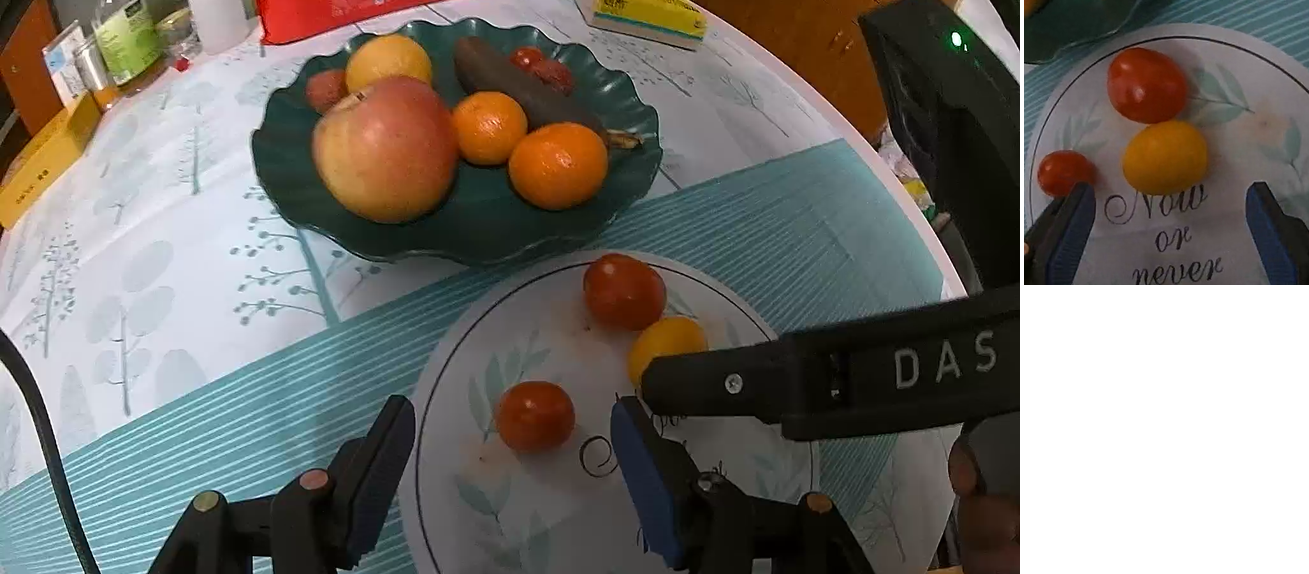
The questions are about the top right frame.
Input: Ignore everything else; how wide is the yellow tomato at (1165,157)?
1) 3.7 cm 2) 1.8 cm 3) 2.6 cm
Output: 1
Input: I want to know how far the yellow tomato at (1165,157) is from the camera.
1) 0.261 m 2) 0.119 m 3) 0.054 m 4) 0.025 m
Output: 2
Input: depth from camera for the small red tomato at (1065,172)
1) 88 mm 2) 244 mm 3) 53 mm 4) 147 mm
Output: 4
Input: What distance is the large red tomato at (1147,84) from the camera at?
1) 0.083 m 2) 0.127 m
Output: 2
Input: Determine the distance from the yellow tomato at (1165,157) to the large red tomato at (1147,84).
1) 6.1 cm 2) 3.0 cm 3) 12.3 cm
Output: 2
